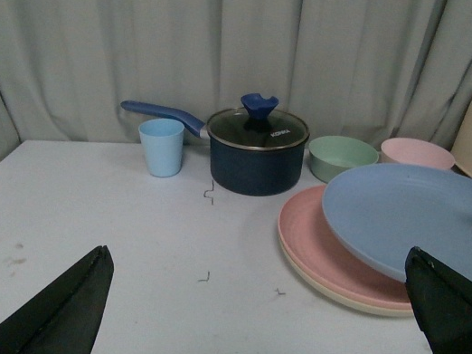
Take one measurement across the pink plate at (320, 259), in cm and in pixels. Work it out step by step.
Actual size ≈ 18.3 cm
Edges: (288, 200), (379, 314)
Size in the image = √((379 - 288)² + (314 - 200)²) = 146 px
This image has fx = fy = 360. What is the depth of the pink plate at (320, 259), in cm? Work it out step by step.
Depth = focal length · actual size / size in the image = 360 · 18.3 / 146 = 45.1 cm
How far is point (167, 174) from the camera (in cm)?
62.1
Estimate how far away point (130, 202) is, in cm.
55.9
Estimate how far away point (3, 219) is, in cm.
52.3
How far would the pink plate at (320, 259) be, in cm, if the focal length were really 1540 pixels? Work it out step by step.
Depth = focal length · actual size / size in the image = 1540 · 18.3 / 146 = 193.0 cm
